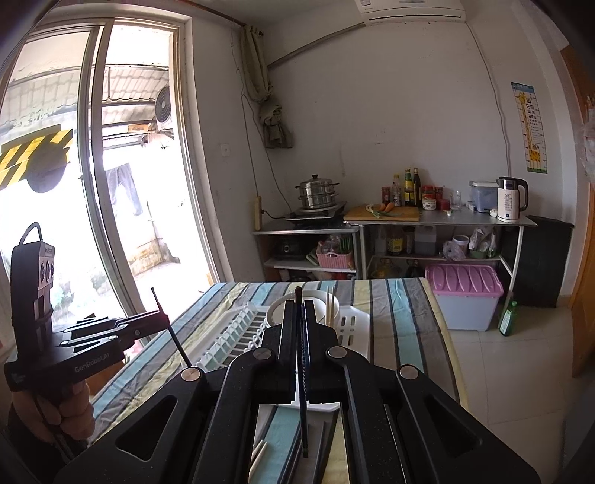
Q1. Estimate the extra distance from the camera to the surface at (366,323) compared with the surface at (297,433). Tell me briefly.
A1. Roughly 21.0 centimeters.

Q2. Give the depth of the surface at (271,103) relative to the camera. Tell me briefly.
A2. It's about 154.7 centimeters away.

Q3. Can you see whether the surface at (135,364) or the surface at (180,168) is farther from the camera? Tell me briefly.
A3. Probably the surface at (180,168).

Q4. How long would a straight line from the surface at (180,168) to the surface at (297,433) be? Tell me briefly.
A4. Best guess: 148.1 centimeters.

